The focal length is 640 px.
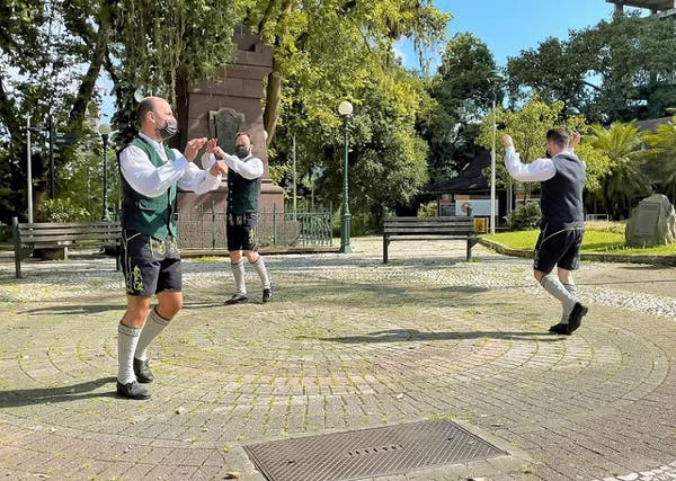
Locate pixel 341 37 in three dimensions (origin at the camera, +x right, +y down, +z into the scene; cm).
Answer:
(12, -638, 2011)

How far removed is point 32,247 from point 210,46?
20.2 ft

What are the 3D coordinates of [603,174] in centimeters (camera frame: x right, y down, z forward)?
(1471, -369, 3547)

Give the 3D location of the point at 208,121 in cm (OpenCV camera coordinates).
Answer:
(-330, -305, 1634)

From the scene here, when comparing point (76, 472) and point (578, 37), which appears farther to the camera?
point (578, 37)

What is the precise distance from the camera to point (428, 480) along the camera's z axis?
9.96 ft

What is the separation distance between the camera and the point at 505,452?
10.9 ft

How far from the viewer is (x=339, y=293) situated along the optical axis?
9055 mm

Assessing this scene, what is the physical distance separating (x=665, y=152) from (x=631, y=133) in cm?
230

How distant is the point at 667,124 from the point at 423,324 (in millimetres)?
38480

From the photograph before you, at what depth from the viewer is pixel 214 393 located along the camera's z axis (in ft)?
14.3

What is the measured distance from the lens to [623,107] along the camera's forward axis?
51.8 meters

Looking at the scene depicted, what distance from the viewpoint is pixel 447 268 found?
1248 centimetres

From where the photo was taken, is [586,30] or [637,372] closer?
[637,372]

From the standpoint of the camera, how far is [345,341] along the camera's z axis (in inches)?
232

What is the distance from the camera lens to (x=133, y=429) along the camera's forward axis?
3682mm

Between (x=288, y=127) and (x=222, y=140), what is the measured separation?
1117 centimetres

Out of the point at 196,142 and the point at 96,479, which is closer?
the point at 96,479

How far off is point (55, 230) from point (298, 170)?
33.0 metres

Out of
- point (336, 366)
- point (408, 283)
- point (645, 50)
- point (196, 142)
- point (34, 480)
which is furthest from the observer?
point (645, 50)

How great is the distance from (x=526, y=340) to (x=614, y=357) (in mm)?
820

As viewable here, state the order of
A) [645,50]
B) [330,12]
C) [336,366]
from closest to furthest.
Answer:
[336,366] → [330,12] → [645,50]

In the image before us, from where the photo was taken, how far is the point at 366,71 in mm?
21984
